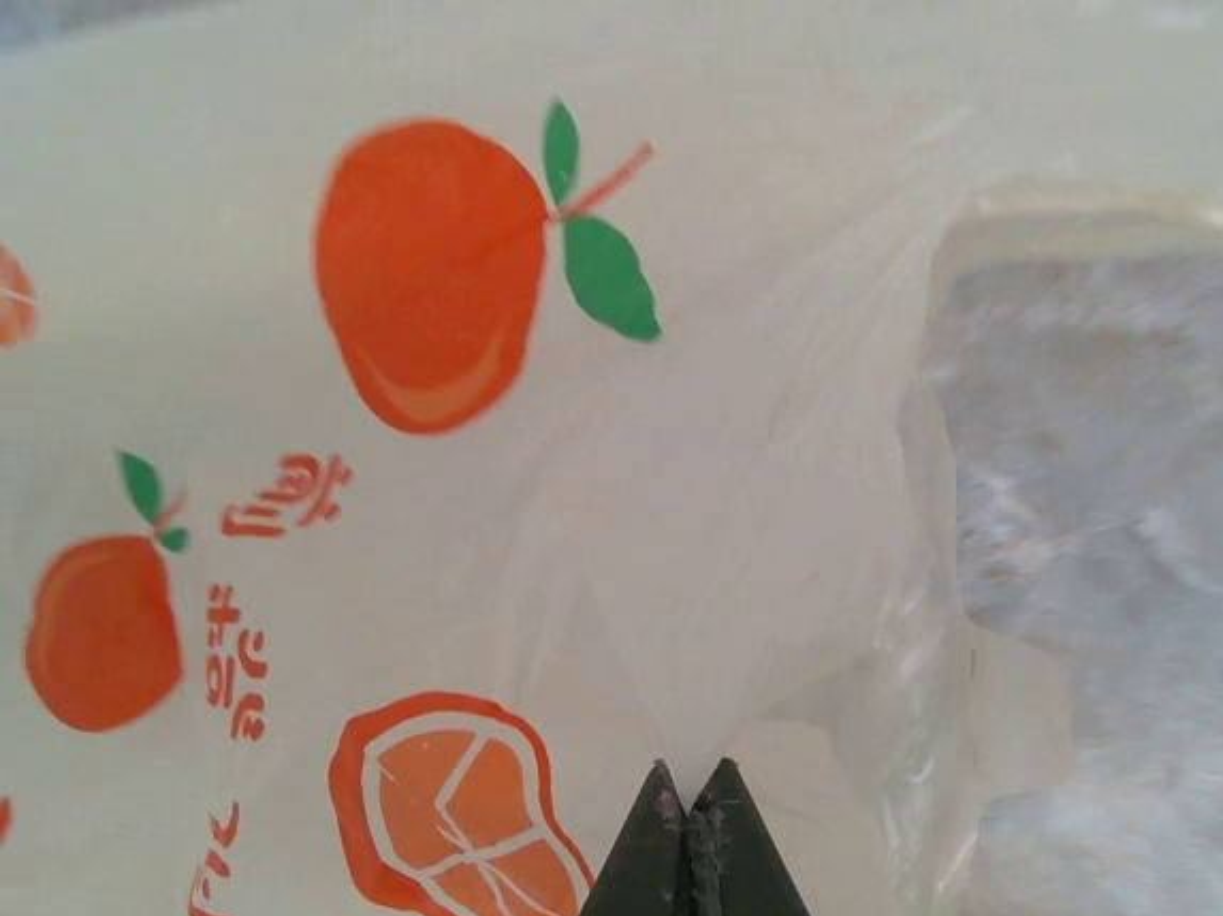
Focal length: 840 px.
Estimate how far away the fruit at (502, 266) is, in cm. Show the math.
True span ≈ 8.8 cm
Endpoints: (318, 289), (633, 251)
Span in pixels = √((633 - 318)² + (289 - 251)²) = 317 px
Depth = focal length · true span / span in pixels = 840 · 8.8 / 317 = 23.3 cm
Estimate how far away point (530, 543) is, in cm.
21.4
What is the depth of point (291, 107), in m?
0.235
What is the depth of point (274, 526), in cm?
22.3
